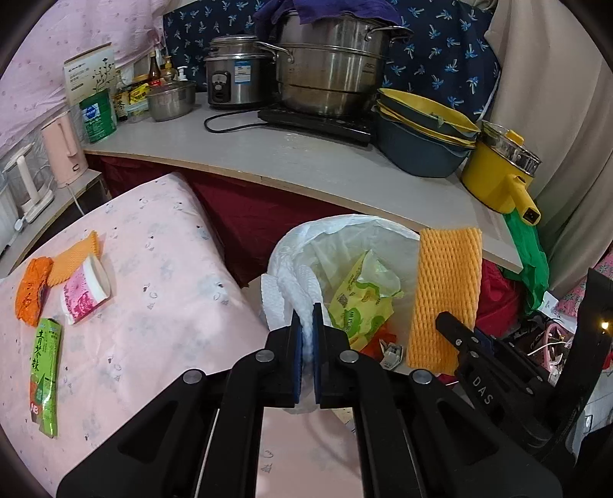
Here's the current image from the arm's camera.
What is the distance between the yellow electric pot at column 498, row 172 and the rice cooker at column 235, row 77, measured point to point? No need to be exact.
approximately 72 cm
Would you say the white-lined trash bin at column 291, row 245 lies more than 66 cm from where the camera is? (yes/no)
no
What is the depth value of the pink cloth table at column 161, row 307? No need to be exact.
approximately 23 cm
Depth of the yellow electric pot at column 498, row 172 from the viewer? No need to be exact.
approximately 34 cm
